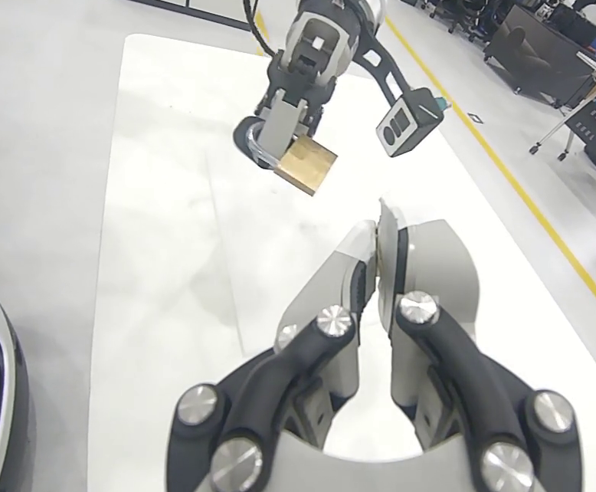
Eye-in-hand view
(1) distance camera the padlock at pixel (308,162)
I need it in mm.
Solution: Approx. 258 mm
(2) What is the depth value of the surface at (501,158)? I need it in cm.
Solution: Approx. 243.2 cm
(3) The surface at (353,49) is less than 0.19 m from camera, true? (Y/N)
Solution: N
